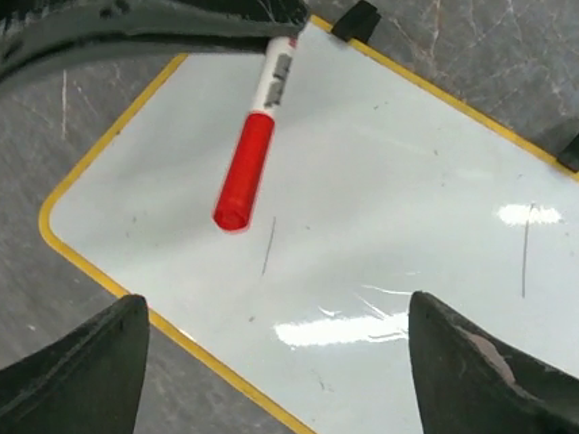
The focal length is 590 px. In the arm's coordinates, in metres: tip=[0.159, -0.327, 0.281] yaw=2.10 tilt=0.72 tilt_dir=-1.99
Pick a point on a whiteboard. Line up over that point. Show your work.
Whiteboard: at (411, 203)
Spot straight below the gripper: (454, 157)
Error right in the image ≈ -0.017 m
Error up in the image ≈ -0.023 m
Image right, in the arm's axes = (cos(yaw), sin(yaw)) = (cos(2.10), sin(2.10)) = (-0.505, 0.863)
Image up, in the arm's axes = (-sin(yaw), cos(yaw)) = (-0.863, -0.505)
Move = error right × image right + error up × image up = -0.017 × (-0.505, 0.863) + (-0.023) × (-0.863, -0.505) = (0.028, -0.003) m
Target = tip + move = (0.159, -0.327) + (0.028, -0.003) = (0.187, -0.330) m
Length of the move = √(0.028² + (-0.003)²) = 0.028 m
Lined up to begin with (within 0.02 m)? 0.028 ≥ 0.02, so no
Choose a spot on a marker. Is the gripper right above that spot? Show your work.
Marker: at (244, 175)
Spot straight below the gripper: (454, 157)
Error right in the image ≈ -0.031 m
Error up in the image ≈ 0.024 m (as if seen from straight overhead; perspective puts the point's pixel below the landing spot)
Image right, in the arm's axes = (cos(yaw), sin(yaw)) = (cos(2.10), sin(2.10)) = (-0.505, 0.863)
Image up, in the arm's axes = (-sin(yaw), cos(yaw)) = (-0.863, -0.505)
Move = error right × image right + error up × image up = -0.031 × (-0.505, 0.863) + 0.024 × (-0.863, -0.505) = (-0.005, -0.039) m
Target = tip + move = (0.159, -0.327) + (-0.005, -0.039) = (0.154, -0.366) m
Length of the move = √((-0.005)² + (-0.039)²) = 0.039 m
Lined up (within 0.02 m)? 0.039 ≥ 0.02, so no
